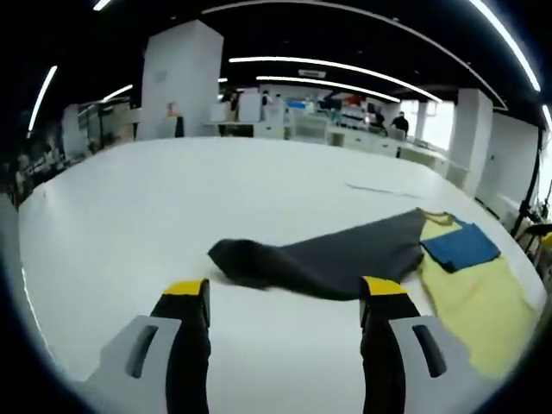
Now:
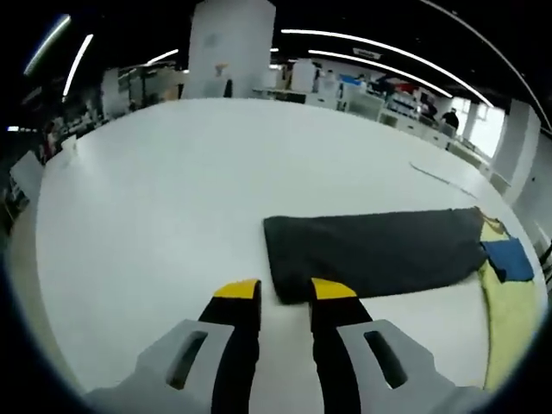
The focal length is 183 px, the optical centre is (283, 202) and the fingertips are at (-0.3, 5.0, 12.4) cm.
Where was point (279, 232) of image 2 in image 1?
[226, 252]
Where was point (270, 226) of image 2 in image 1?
[218, 249]
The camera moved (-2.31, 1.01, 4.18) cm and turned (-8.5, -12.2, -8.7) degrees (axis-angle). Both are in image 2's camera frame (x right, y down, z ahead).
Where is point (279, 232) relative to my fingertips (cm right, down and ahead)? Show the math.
Match in image 1: (226, 252)
Lens distortion: too large to triangulate
Depth by eye: about 16.7 cm
Right of the camera = (x - centre x) * depth / focal length = (279 - 283) * 16.7 / 183 = -0.4 cm
Down from the camera = (y - centre y) * depth / focal length = (232 - 202) * 16.7 / 183 = 2.7 cm
From the fingertips = (right, down, depth) - fingertips = (-0.4, 2.7, 16.7) - (-0.3, 5.0, 12.4) = (-0.1, -2.3, 4.3) cm
Would the fingertips close on that exact spot? no
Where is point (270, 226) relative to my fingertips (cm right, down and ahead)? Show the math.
Match in image 1: (218, 249)
Lens distortion: too large to triangulate
Depth by eye: about 17.3 cm
Right of the camera = (x - centre x) * depth / focal length = (270 - 283) * 17.3 / 183 = -1.2 cm
Down from the camera = (y - centre y) * depth / focal length = (226 - 202) * 17.3 / 183 = 2.3 cm
From the fingertips = (right, down, depth) - fingertips = (-1.2, 2.3, 17.3) - (-0.3, 5.0, 12.4) = (-0.9, -2.7, 4.9) cm
Would the fingertips close on that exact spot? no
